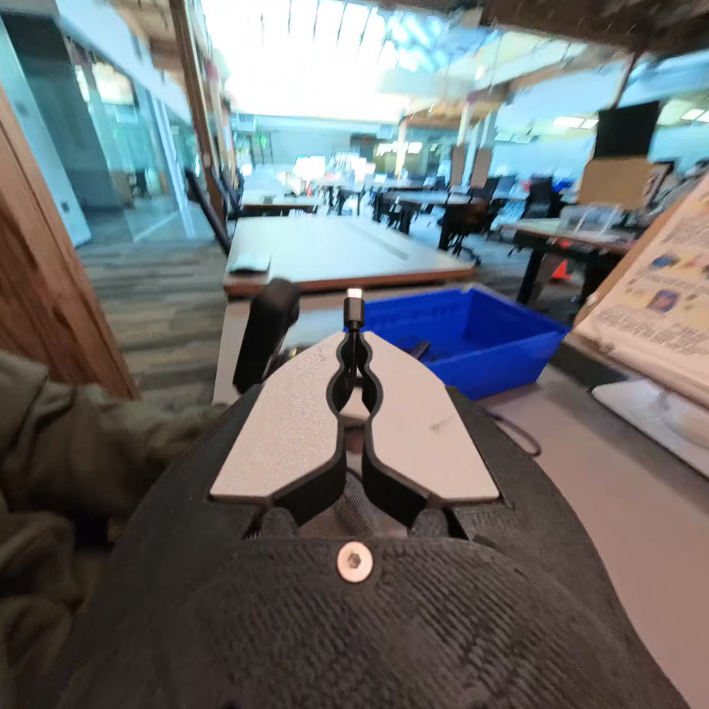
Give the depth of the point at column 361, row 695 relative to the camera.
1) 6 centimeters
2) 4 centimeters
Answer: 2
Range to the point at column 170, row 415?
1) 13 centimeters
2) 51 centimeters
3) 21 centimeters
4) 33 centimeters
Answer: 4
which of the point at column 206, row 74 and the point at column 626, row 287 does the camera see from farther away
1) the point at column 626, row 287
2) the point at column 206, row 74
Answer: 2
